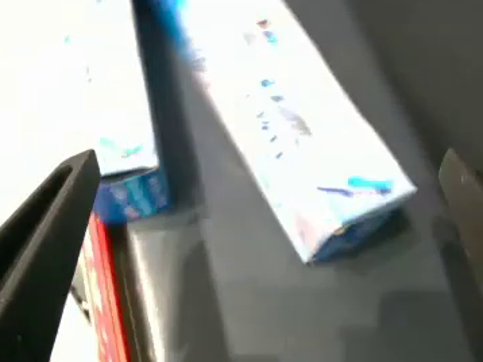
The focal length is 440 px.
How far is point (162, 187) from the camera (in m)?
0.176
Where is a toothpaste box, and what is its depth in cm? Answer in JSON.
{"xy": [332, 180], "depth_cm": 15.5}
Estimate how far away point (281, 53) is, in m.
0.182
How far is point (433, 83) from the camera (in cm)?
21.2
